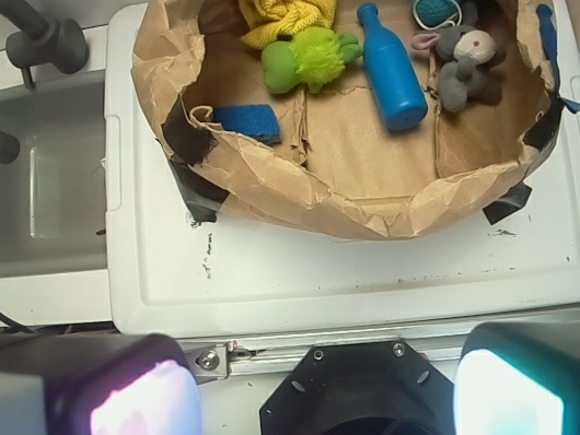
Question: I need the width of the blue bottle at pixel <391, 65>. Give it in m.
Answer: It's about 0.033 m across.

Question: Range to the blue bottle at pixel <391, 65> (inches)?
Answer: Around 10.3 in.

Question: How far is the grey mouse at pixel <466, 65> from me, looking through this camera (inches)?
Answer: It's roughly 9.9 in from the lens.

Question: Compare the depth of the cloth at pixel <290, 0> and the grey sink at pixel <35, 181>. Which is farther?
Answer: The grey sink is farther.

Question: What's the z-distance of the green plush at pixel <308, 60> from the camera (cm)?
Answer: Depth: 25.9 cm.

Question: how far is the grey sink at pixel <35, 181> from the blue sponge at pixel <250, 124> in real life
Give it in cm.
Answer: Just about 28.9 cm.

